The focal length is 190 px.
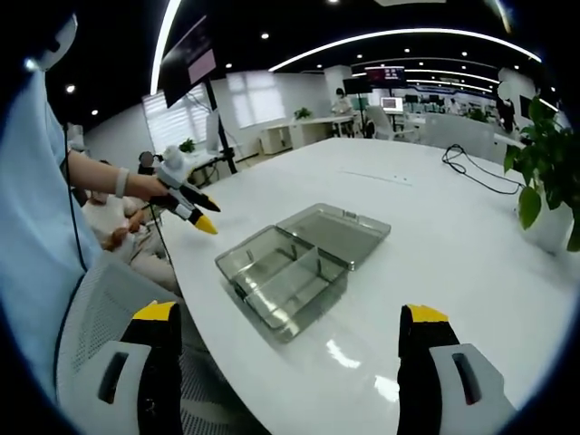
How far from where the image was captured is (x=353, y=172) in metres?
0.59

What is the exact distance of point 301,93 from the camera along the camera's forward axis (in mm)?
4983

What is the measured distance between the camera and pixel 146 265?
0.80 meters

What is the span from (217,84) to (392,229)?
17.546 ft

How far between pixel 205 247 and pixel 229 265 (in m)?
0.14

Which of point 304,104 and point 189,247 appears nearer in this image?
point 189,247

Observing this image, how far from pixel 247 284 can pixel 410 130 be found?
2.48 m

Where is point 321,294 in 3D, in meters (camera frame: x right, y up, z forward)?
(0.032, -0.075, 0.188)

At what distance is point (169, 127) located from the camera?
355.2 cm

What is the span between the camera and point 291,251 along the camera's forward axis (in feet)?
1.01

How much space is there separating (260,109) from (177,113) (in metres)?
2.23

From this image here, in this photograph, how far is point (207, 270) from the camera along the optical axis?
0.32m

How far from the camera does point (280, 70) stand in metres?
4.34

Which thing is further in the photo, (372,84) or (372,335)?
(372,84)

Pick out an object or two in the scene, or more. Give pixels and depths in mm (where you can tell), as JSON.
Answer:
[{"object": "chair", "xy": [109, 308]}, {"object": "box", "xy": [285, 272], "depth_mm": 222}]

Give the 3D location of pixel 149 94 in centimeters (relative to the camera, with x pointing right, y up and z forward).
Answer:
(-342.2, 309.1, 292.0)

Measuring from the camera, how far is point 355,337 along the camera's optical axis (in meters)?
0.17

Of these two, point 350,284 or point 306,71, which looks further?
point 306,71
